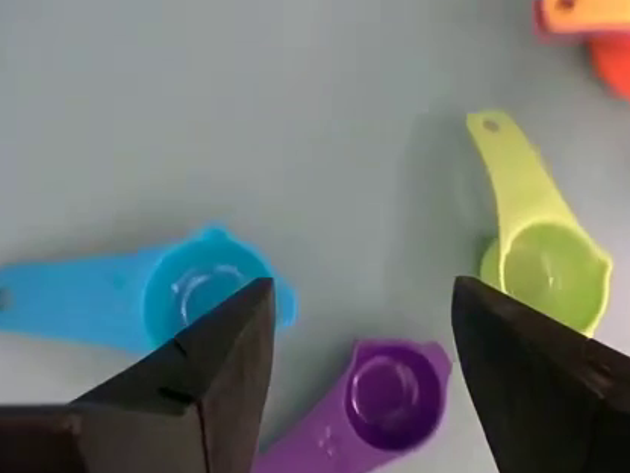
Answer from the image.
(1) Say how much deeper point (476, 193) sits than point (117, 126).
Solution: 3.8 centimeters.
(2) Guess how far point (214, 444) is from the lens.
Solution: 6.7 centimeters.
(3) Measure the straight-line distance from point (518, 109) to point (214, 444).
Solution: 29.5 centimeters.
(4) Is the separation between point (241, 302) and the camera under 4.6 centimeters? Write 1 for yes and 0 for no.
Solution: 0
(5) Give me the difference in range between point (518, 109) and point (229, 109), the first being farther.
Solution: 4.0 centimeters.
